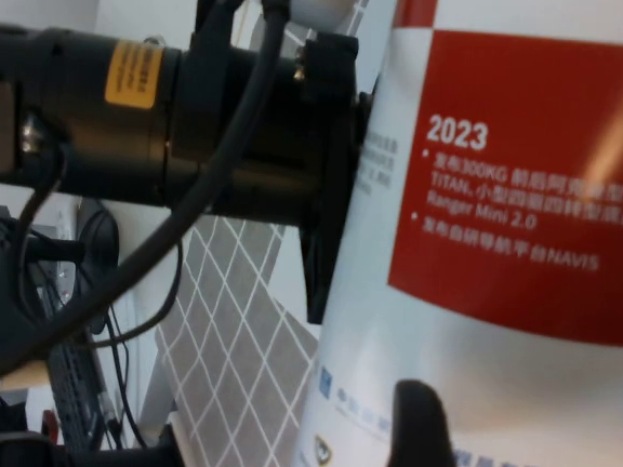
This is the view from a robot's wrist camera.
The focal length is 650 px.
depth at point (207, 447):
53.7 cm.
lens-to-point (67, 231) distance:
108.2 cm.
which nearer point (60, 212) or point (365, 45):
Point (365, 45).
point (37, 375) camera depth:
113.5 cm.
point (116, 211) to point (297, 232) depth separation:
43.7 cm.
